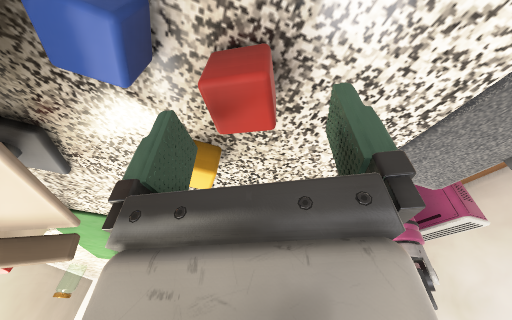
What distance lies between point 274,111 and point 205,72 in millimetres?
56

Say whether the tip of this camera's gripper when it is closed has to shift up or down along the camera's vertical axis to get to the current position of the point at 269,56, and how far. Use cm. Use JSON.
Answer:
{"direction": "up", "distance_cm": 4.8}

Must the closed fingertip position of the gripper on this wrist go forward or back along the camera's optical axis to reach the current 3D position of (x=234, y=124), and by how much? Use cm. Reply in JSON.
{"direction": "forward", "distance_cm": 2.4}

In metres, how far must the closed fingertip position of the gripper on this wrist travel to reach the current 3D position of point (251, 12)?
0.078

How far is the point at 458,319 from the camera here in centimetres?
168.7

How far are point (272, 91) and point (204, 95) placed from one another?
0.047 metres

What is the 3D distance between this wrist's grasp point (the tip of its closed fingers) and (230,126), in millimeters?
32

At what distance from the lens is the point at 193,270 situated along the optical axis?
5.6 centimetres

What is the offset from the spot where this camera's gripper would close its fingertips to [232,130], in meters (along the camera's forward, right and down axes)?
(0.029, -0.018, 0.002)

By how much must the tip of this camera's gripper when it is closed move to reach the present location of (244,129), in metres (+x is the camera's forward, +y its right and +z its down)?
(0.027, -0.008, 0.001)

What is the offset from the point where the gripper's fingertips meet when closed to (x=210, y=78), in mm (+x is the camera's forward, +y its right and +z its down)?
(-1, -29, -28)

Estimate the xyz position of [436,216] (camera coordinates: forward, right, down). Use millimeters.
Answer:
(1008, 938, 294)

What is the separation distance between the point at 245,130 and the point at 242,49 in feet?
0.200

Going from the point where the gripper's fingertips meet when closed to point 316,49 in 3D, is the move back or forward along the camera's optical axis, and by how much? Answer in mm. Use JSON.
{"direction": "forward", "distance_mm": 24}

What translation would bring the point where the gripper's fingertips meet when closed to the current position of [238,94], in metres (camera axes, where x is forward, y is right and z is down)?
(0.003, -0.011, -0.019)

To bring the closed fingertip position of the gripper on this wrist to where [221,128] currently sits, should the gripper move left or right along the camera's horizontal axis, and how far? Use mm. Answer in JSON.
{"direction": "left", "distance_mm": 27}

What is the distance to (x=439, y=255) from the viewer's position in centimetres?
192.5

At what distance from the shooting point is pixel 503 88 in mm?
404

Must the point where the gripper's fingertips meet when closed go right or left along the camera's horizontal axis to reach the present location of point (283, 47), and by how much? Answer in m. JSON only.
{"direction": "right", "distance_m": 0.023}

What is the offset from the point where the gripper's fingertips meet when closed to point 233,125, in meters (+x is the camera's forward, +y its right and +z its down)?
(0.025, -0.017, -0.002)
